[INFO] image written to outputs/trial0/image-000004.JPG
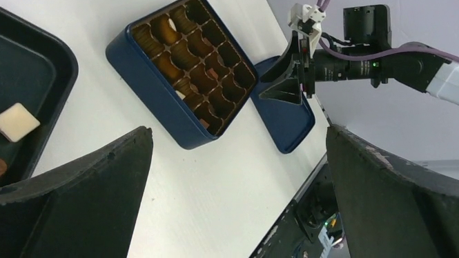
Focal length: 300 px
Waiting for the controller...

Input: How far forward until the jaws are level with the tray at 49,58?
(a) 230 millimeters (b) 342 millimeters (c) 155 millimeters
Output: c
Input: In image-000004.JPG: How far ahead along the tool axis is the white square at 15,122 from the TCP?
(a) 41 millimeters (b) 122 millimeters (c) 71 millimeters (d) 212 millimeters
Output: c
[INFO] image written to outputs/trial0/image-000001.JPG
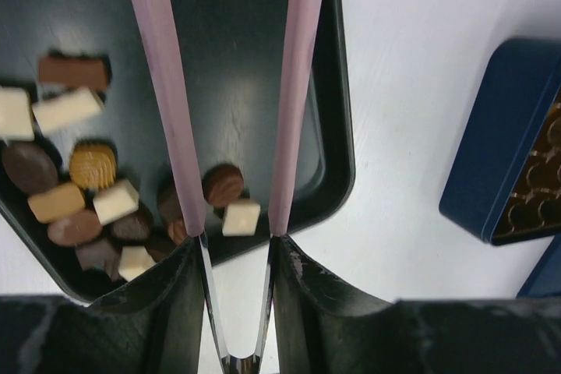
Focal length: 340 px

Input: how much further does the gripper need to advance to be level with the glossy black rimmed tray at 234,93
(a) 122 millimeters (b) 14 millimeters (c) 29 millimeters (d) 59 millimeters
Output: a
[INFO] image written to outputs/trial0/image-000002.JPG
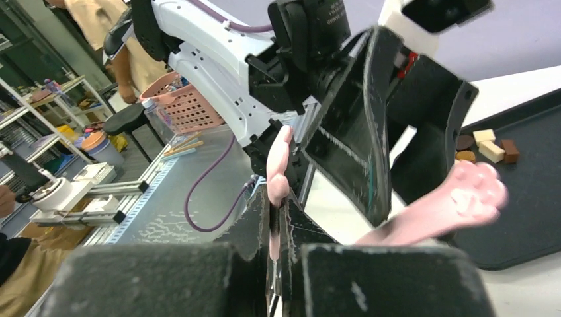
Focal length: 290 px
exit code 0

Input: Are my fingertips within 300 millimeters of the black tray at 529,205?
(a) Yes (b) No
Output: b
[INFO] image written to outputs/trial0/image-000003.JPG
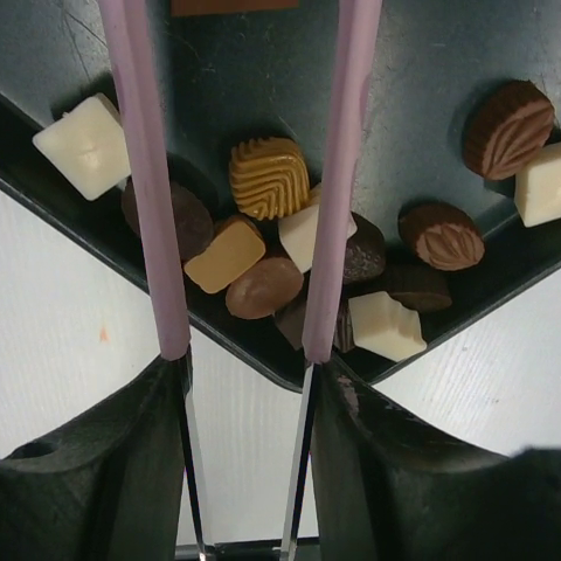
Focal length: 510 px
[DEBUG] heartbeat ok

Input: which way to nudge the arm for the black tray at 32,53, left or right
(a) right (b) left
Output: b
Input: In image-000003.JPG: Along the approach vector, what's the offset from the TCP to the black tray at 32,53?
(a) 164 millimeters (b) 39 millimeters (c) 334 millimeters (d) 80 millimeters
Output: d
